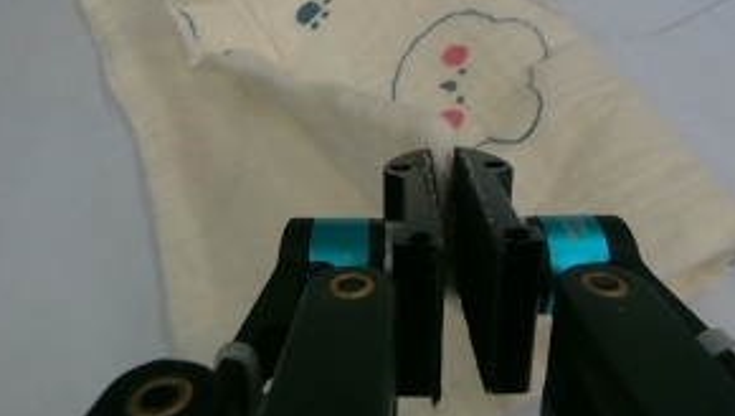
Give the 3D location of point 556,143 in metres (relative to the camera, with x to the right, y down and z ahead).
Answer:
(0.059, -0.020, 0.171)

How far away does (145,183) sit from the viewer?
197mm

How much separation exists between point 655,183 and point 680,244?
0.066 feet

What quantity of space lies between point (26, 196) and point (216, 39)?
91 millimetres

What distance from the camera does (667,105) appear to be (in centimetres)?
16.9

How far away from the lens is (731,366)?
0.199ft

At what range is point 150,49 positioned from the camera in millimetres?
225

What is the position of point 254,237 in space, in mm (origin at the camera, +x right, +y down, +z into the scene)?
(-36, 9, 179)

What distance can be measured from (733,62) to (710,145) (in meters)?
0.03

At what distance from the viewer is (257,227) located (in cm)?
18.0

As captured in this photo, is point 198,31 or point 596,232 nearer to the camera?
point 596,232

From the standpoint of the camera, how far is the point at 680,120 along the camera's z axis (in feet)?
0.54

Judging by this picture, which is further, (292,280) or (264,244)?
(264,244)

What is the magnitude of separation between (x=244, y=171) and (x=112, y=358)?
0.07 metres

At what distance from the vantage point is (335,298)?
0.223ft

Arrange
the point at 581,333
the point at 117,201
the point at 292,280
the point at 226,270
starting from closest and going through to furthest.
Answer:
the point at 581,333 < the point at 292,280 < the point at 226,270 < the point at 117,201

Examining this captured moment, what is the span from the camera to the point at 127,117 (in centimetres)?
21.1

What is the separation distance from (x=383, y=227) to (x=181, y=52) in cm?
16.5

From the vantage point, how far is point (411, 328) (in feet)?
0.27

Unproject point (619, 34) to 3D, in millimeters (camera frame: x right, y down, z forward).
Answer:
(87, -60, 183)

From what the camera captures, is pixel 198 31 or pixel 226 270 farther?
pixel 198 31

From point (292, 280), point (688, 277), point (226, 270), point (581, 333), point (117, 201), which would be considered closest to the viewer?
point (581, 333)
